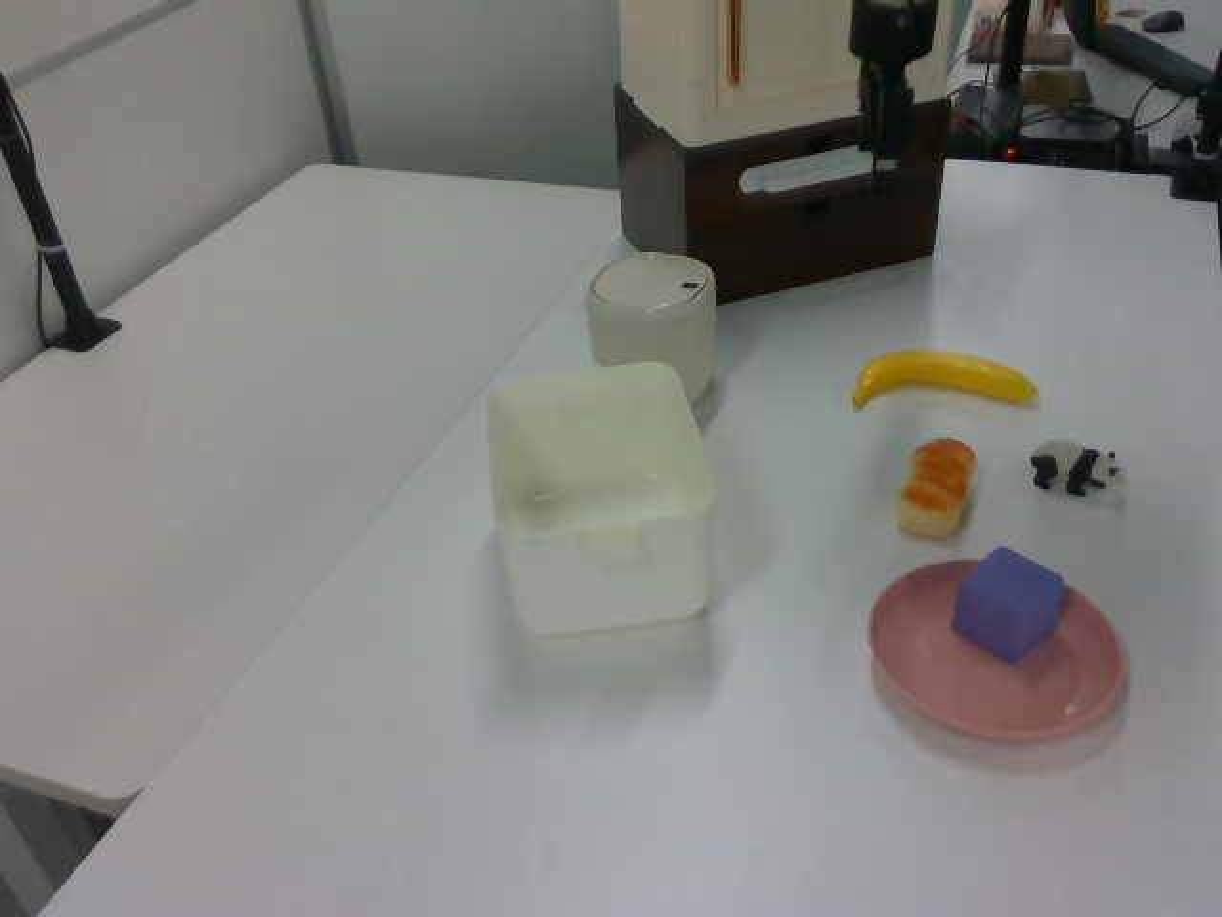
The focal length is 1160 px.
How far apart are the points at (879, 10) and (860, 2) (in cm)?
2.5
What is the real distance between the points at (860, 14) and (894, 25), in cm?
3.3
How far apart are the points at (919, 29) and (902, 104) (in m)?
0.065
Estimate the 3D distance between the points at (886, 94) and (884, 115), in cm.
1.8
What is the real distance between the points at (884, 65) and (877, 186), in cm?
10.9
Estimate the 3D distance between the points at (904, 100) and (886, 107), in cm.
1.6
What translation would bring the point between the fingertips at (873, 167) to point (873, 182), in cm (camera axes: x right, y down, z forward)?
-1.0, 2.5, -4.2
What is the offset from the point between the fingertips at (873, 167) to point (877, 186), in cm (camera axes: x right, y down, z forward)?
-0.7, 2.9, -4.6
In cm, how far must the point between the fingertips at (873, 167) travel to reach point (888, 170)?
6.0
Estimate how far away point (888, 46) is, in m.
1.023
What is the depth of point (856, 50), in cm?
104.3
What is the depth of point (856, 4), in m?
1.027
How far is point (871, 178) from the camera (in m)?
1.089
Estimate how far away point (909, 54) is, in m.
1.028
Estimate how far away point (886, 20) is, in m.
1.009
